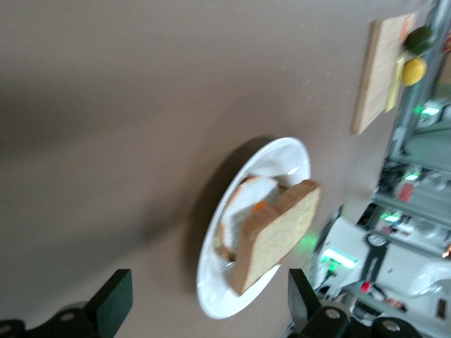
Along the approach vector, what's the offset from the TCP to the slice at pixel 271,232? In cm, please. about 10.9 centimeters
how far do I still have to push forward to be even with the plate at pixel 282,160
In cm, please. about 17.6 centimeters
For alignment with the plate at pixel 282,160, what lateral step should the arm take? In cm, please. 7.7 centimeters right
How far is the slice at pixel 271,232 laterally from where the fingertips are? In cm, please. 5.4 centimeters right
